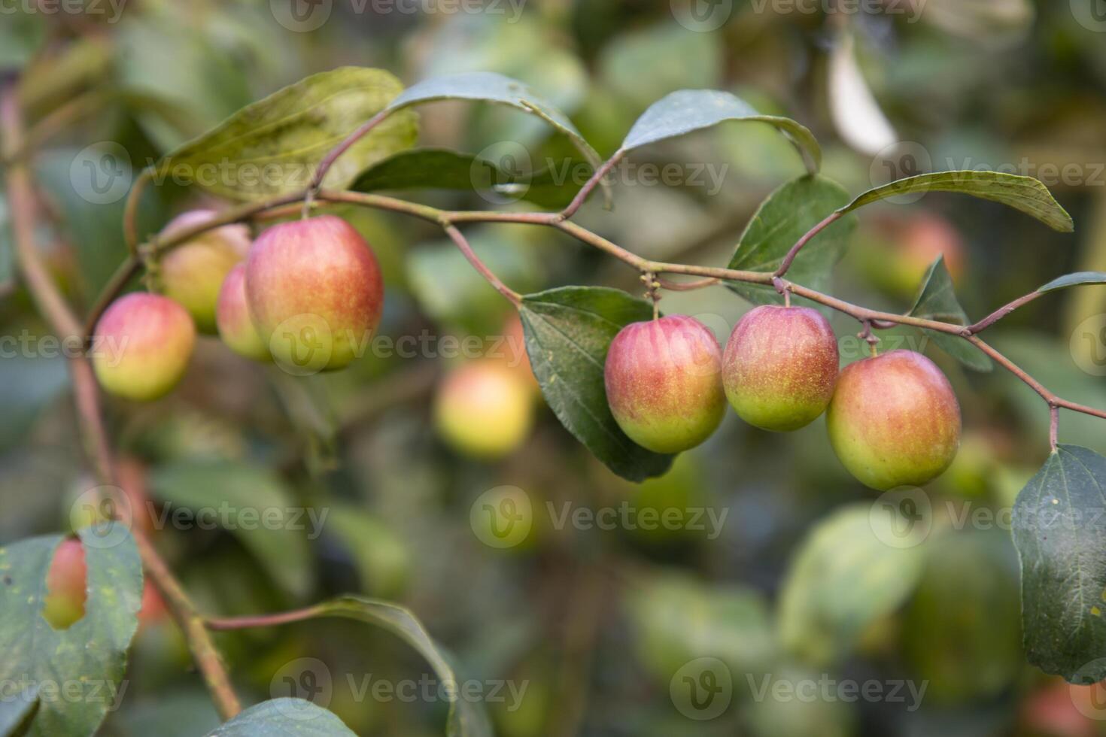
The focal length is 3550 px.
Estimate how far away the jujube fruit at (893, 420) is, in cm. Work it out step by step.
Endpoints: (895, 349), (895, 488)
Physical span ~ 2.8 cm
Apparent span = 488 - 349 = 139 px
Distance = focal length * physical span / apparent span = 3550 * 2.8 / 139 = 71.5 cm
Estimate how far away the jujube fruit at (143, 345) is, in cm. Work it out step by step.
Endpoints: (143, 291), (143, 400)
Physical span ~ 2.3 cm
Apparent span = 400 - 291 = 109 px
Distance = focal length * physical span / apparent span = 3550 * 2.3 / 109 = 74.9 cm
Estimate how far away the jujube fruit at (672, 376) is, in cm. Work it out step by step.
Endpoints: (670, 314), (670, 455)
Physical span ~ 2.9 cm
Apparent span = 455 - 314 = 141 px
Distance = focal length * physical span / apparent span = 3550 * 2.9 / 141 = 73.0 cm
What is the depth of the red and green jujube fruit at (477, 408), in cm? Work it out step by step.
Endpoints: (432, 408), (534, 408)
Physical span ~ 3.1 cm
Apparent span = 534 - 432 = 102 px
Distance = focal length * physical span / apparent span = 3550 * 3.1 / 102 = 107.9 cm
